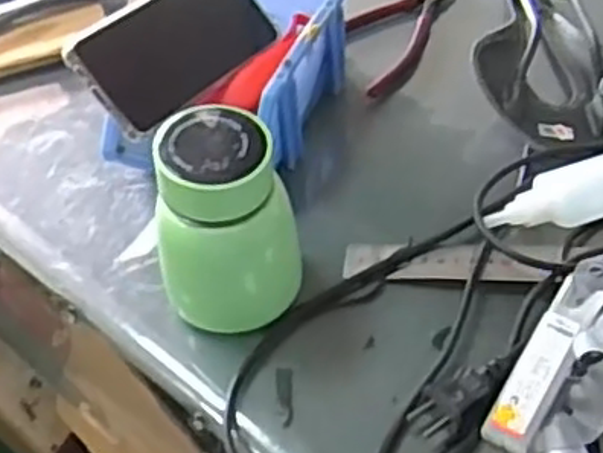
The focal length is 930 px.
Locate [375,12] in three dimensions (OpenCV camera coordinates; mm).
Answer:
(62, -179, 776)

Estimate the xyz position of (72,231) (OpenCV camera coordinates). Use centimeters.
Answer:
(-15.3, 0.3, 63.0)

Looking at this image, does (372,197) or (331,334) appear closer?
(331,334)

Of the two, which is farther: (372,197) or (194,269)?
(372,197)

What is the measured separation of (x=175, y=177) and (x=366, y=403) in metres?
0.163

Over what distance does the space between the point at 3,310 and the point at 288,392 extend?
2.947 feet

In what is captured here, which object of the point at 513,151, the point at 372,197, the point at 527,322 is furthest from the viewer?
the point at 372,197

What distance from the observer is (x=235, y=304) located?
55.9cm

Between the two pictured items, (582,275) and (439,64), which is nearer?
(582,275)

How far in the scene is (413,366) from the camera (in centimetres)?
53.1

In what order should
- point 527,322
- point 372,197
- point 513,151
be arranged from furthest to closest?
point 372,197 → point 513,151 → point 527,322

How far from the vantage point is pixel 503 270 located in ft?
1.854

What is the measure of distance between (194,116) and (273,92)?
0.340 feet

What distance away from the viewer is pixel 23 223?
0.642 metres

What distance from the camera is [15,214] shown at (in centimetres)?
64.8

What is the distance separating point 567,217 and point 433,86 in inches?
8.57

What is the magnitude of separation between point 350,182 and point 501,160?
0.127 meters

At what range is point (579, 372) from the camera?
497 mm

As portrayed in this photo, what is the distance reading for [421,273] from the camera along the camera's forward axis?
566mm

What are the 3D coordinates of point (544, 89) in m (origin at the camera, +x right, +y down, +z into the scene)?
(0.179, -0.101, 0.678)

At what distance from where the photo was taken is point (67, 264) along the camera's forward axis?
0.608m

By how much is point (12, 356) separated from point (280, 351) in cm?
89.3

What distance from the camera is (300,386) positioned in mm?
531
